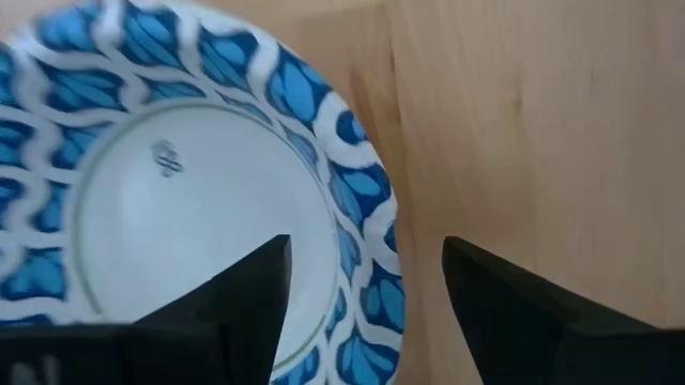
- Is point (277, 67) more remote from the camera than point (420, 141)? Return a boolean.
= false
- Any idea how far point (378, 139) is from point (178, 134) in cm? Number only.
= 8.3
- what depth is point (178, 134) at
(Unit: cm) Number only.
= 14.3
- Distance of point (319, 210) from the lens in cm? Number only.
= 14.2
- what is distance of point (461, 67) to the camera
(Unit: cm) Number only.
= 13.4
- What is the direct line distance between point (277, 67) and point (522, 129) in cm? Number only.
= 9.6
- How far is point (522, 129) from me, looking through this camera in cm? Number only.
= 13.4
